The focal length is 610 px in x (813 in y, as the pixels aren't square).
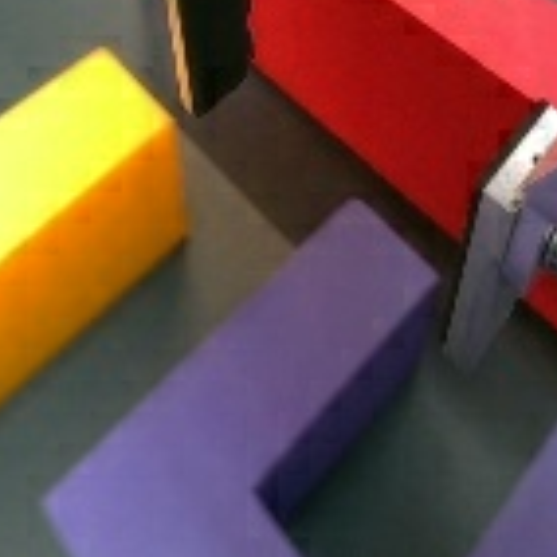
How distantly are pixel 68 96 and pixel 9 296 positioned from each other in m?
0.05

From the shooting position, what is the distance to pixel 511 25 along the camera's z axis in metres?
0.17

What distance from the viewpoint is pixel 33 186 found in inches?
6.64

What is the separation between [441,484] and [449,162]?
0.07 metres

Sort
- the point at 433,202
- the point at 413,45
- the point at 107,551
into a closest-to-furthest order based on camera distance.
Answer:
the point at 107,551
the point at 413,45
the point at 433,202

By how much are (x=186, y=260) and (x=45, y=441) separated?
0.197ft

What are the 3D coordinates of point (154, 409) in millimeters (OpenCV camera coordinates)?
(-29, 23, 143)

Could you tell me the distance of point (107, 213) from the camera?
177 mm

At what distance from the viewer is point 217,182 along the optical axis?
0.716ft

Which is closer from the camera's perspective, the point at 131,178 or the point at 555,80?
the point at 555,80

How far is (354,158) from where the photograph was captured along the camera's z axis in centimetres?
22.1

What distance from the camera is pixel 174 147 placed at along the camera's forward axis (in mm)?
184

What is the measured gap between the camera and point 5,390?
0.586 ft

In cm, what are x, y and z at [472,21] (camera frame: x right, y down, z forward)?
(5.3, -5.3, 16.8)

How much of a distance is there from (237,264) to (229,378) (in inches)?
2.30

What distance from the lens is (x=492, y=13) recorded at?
17.0 cm

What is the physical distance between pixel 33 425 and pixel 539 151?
0.14 m

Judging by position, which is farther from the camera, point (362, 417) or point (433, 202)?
point (433, 202)

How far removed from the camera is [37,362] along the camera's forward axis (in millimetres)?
183

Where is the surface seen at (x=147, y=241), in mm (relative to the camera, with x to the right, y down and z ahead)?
(-41, -9, 194)

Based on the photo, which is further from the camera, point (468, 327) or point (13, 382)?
point (13, 382)

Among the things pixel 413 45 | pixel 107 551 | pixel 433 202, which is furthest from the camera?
pixel 433 202

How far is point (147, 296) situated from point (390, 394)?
8.0cm
